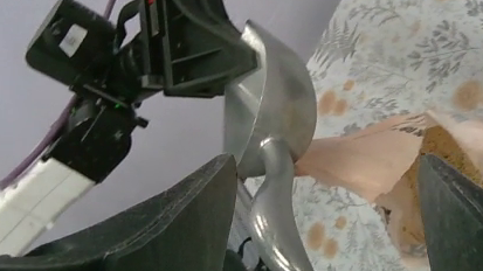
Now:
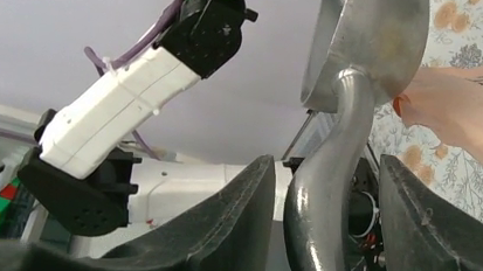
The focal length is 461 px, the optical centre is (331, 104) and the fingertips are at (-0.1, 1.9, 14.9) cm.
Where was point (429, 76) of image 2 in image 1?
[318, 143]
